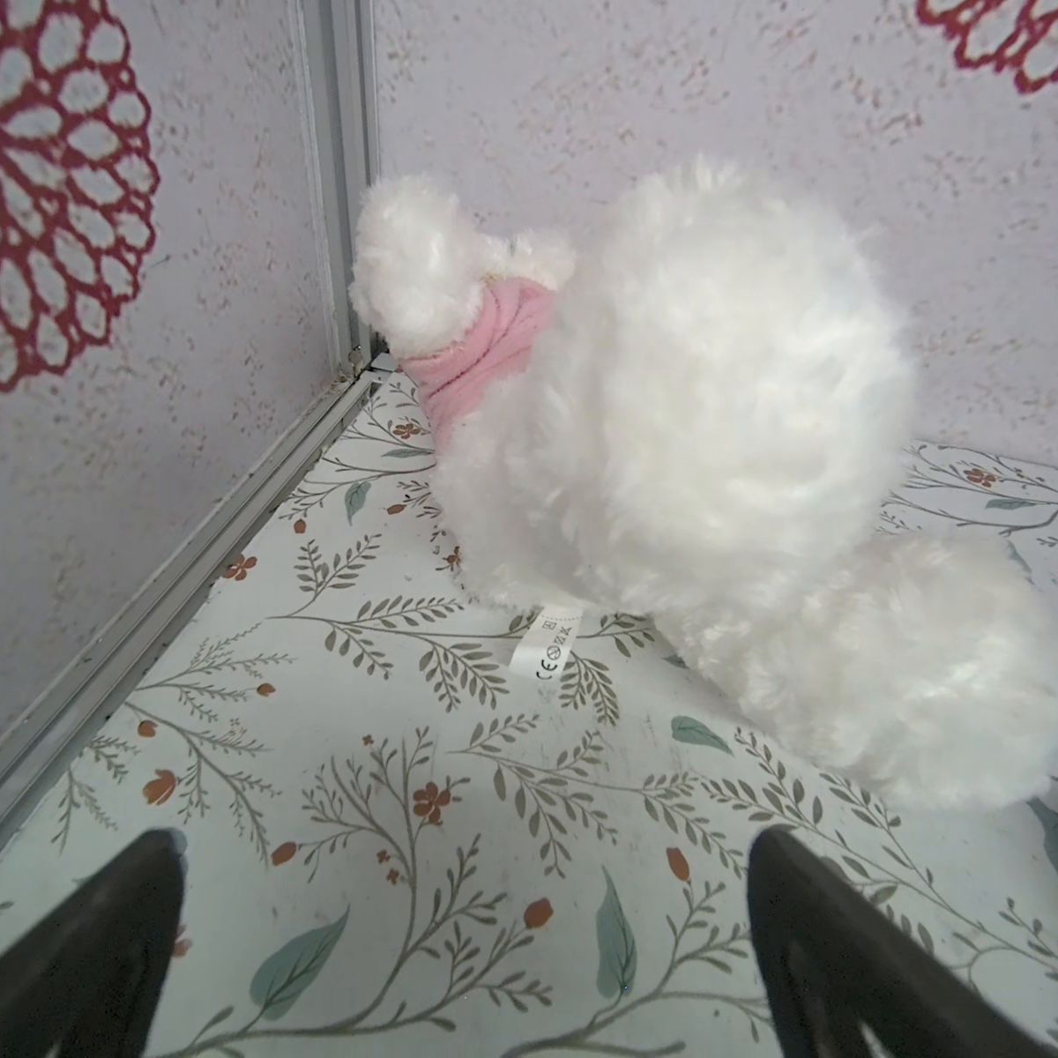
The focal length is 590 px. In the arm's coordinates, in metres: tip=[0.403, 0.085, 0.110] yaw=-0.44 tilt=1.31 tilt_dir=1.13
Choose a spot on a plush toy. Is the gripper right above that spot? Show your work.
Plush toy: at (669, 398)
Spot straight below the gripper: (471, 1018)
Gap right in the picture ~ 0.032 m
Gap up in the picture ~ 0.048 m
Picture right, in the arm's axes = (cos(yaw), sin(yaw)) = (cos(-0.44), sin(-0.44)) = (0.905, -0.426)
Picture up, in the arm's axes = (-sin(yaw), cos(yaw)) = (0.426, 0.905)
Move = gap right * picture right + gap up * picture up = 0.032 * (0.905, -0.426) + 0.048 * (0.426, 0.905) = (0.049, 0.030) m
New position = tip + move = (0.403, 0.085) + (0.049, 0.030) = (0.452, 0.115) m
Length of the move = sqrt(0.049**2 + 0.030**2) = 0.057 m
Lined up (within 0.02 m)? 0.057 >= 0.02, so no
